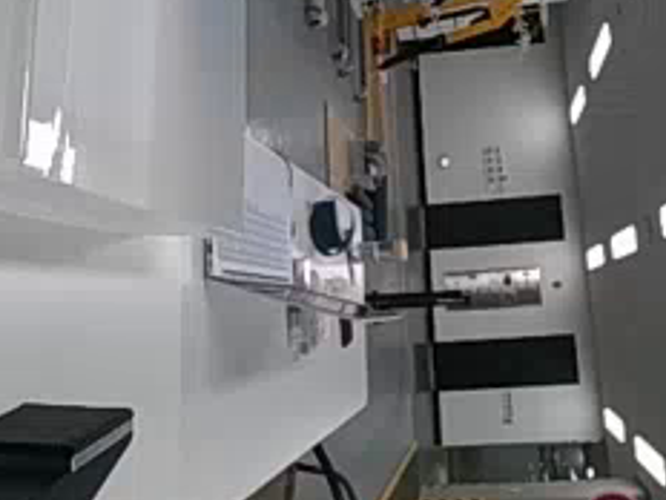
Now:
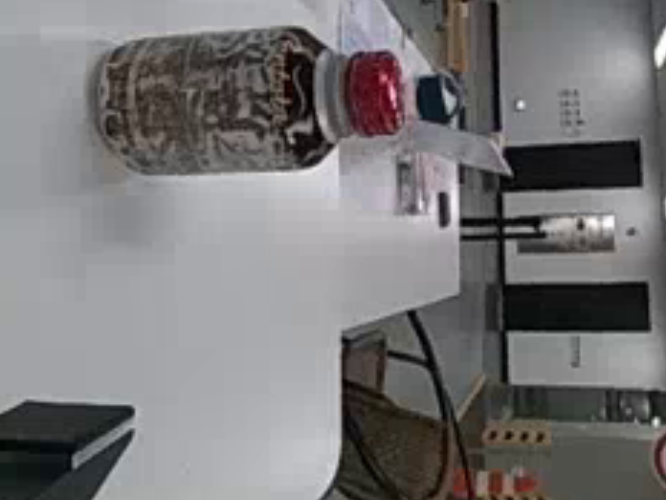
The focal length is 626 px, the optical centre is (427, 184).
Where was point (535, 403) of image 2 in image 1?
[469, 463]
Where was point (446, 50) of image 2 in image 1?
[365, 119]
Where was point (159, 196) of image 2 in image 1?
out of view
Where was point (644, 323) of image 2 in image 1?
[573, 375]
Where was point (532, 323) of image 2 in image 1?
[463, 381]
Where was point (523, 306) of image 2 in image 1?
[454, 364]
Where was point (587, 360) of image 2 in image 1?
[519, 416]
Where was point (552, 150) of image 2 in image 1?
[477, 207]
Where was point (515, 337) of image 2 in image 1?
[446, 397]
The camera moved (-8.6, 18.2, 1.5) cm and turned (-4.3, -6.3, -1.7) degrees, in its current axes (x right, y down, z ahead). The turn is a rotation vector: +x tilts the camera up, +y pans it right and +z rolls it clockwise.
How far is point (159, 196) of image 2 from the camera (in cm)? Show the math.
In image 1: out of view, so can't triangulate
Depth ≈ 32.9 cm
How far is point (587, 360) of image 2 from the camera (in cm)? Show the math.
In image 1: (519, 416)
Lens distortion: small
Corrected for the turn = (519, 416) rotated by (4.3, 6.3, 1.7) degrees = (581, 372)
Parallax in y = 372 - 360 = 12 px
Pixels from centre = 372 - 184 = 188 px
Depth = (focal length * move down - pixels from centre * move ahead) / parallax = (626 * 18.2 - 188 * 1.5) / 12 = (11393.2 - 282) / 12 = 11111.2 / 12 = 925.9 cm
